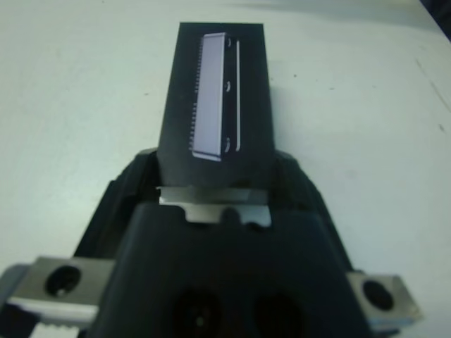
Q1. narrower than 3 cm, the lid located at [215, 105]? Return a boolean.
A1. false

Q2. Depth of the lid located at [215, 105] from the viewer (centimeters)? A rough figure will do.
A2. In camera coordinates, the lid located at [215, 105] has a depth of 11 cm.

